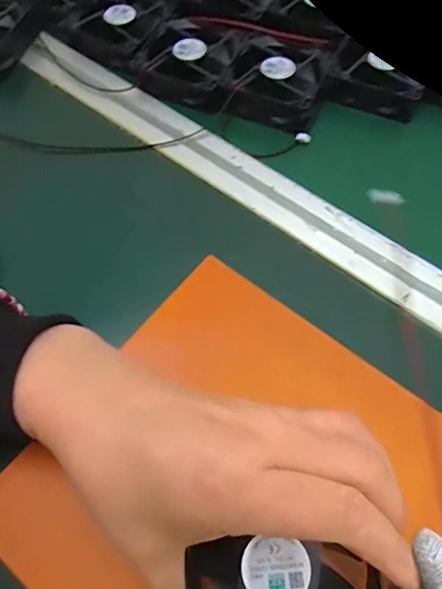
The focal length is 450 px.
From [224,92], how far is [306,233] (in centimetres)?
14.3

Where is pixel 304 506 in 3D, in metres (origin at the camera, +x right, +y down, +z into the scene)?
(0.029, 0.073, 0.153)

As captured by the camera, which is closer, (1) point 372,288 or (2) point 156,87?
(1) point 372,288

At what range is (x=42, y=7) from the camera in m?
0.410

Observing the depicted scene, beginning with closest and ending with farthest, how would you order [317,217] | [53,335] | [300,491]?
[300,491]
[53,335]
[317,217]

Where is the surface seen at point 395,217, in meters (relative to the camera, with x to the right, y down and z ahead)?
(0.175, -0.077, 0.449)

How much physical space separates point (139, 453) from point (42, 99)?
0.423 m

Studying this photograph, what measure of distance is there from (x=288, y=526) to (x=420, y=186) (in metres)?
0.379

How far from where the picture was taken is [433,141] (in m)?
0.416

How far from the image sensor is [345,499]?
0.154 meters

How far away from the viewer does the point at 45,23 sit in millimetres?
418

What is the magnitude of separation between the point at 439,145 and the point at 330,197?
108 mm

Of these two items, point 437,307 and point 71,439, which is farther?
point 437,307

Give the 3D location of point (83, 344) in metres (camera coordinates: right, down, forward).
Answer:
(-0.062, 0.022, 0.202)

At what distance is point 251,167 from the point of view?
365 mm

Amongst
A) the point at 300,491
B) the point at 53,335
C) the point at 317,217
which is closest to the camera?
the point at 300,491

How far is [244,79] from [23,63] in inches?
8.14

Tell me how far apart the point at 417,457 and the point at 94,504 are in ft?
0.573

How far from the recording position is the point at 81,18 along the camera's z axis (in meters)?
0.415

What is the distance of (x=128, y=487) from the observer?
16.4 centimetres

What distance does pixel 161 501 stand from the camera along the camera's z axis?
0.160m

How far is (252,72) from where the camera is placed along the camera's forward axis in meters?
0.379

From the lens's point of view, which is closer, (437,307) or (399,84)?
(437,307)
